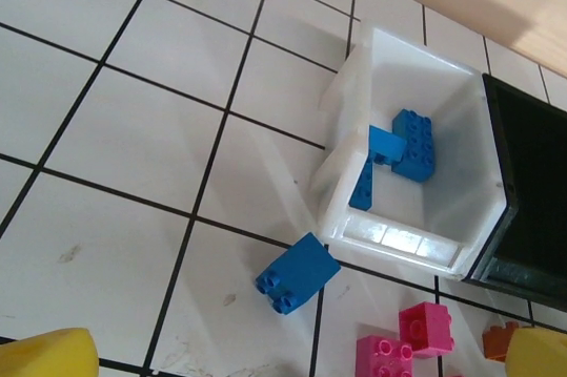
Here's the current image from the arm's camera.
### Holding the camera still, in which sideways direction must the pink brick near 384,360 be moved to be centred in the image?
left

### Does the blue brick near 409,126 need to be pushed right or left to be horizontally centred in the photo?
left

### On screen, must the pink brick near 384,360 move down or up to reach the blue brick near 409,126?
up

